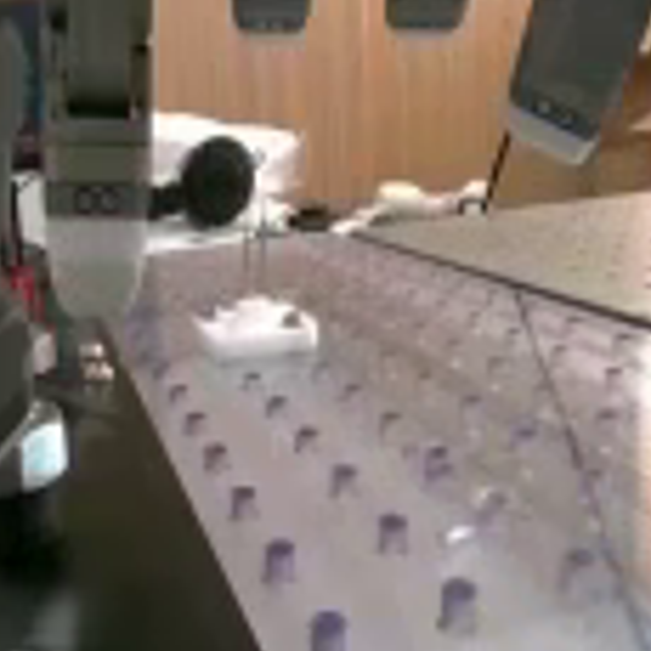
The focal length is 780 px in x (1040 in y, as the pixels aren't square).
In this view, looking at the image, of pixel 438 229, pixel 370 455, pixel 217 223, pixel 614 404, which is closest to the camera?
pixel 370 455

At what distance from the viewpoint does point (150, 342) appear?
30.0 centimetres

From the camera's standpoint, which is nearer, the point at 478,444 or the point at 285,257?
the point at 478,444

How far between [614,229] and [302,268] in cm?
19.7

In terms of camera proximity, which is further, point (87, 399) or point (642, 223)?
point (642, 223)

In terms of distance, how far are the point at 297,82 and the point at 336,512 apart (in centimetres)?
270.8

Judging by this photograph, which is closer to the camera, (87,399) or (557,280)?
(87,399)

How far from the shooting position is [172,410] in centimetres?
23.0

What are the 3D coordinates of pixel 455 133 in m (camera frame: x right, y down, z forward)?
(0.498, -0.568, 3.097)

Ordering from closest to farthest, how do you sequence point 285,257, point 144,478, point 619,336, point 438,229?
point 144,478, point 619,336, point 285,257, point 438,229

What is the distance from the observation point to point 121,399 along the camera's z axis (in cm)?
21.6

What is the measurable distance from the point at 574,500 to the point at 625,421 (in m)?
0.05

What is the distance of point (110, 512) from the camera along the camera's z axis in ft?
0.50

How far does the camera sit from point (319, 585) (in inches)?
5.72

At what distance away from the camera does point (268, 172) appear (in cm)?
125.1

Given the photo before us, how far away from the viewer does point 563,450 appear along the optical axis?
197mm

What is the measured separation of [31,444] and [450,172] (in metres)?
3.05

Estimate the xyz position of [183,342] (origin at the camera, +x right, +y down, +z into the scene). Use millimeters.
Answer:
(-55, 5, 297)

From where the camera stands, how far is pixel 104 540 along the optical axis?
0.472 ft

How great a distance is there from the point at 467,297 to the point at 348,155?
2600mm

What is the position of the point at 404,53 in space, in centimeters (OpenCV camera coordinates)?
(29.3, -77.6, 297.0)

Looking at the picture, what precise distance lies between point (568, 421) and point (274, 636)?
10.9 cm

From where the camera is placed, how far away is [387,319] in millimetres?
313
